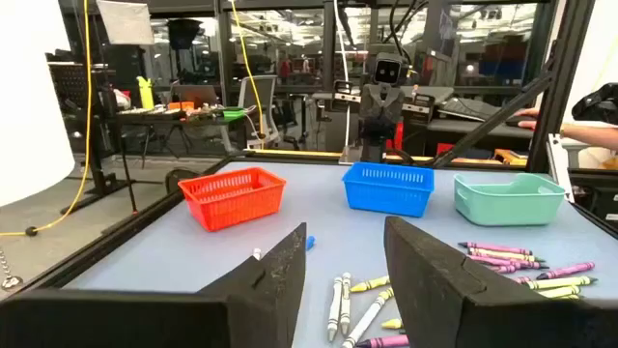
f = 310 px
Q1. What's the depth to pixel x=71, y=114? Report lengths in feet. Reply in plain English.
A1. From the lens, pixel x=71, y=114 is about 6.7ft away.

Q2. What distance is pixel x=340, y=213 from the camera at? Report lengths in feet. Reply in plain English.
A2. In this image, the depth of pixel x=340, y=213 is roughly 1.8ft.

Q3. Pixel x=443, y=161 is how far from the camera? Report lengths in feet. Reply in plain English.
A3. The camera sees pixel x=443, y=161 at a depth of 2.3ft.

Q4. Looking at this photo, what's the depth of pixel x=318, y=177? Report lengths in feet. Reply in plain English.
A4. Pixel x=318, y=177 sits 2.3ft from the camera.

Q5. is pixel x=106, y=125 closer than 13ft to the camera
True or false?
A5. True

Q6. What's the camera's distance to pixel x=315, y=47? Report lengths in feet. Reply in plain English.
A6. The camera depth at pixel x=315, y=47 is 11.2ft.

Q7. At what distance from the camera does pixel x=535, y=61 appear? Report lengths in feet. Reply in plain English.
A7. The camera sees pixel x=535, y=61 at a depth of 10.2ft.

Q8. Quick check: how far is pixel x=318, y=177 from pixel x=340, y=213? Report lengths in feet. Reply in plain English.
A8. A straight line from pixel x=318, y=177 to pixel x=340, y=213 would be 0.6ft long.

